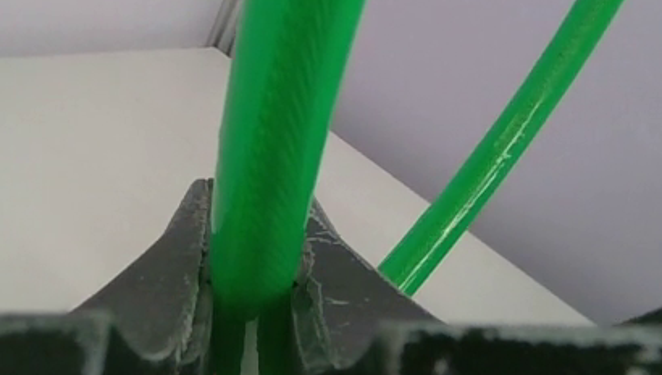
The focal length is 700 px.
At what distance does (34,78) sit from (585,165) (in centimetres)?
57.5

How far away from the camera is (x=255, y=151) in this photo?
7.9 cm

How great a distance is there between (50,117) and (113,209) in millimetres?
132

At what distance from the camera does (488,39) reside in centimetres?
78.3

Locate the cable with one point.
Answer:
[289, 47]

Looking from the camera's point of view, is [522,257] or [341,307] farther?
[522,257]

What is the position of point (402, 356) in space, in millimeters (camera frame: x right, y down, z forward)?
(3, 8, 36)

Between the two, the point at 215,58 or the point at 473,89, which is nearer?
the point at 473,89

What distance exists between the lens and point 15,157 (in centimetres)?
53.4

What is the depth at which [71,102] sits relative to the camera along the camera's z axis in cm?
64.1

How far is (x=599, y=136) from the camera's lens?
751mm

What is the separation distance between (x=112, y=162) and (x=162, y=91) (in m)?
0.176

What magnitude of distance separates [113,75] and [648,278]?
0.601 meters

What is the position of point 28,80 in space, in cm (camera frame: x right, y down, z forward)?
(-29.2, -10.3, 63.7)

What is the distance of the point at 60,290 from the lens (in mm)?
444

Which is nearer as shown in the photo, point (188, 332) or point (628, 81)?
point (188, 332)

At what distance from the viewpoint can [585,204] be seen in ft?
2.535

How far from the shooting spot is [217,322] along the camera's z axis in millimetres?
90
